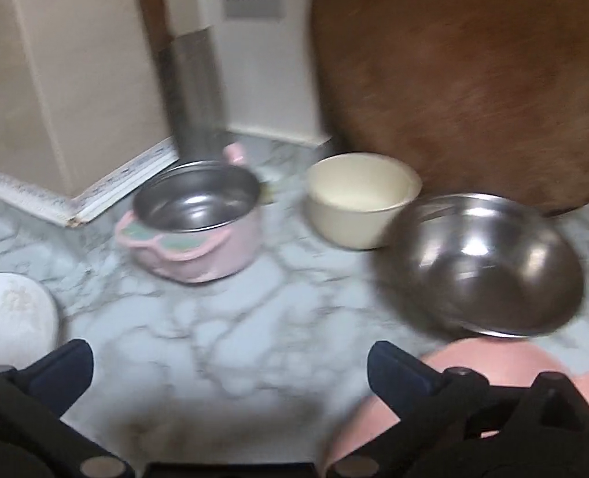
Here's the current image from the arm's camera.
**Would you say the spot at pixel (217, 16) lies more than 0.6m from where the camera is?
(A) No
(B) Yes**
(A) No

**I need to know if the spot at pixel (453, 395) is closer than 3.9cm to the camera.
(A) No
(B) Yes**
(A) No

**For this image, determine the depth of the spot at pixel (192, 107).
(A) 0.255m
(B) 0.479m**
(B) 0.479m

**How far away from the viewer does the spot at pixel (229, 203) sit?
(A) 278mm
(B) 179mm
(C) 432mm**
(C) 432mm

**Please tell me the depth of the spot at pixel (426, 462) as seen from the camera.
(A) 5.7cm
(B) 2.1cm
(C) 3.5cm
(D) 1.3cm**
(A) 5.7cm

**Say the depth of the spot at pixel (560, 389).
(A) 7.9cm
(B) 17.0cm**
(A) 7.9cm

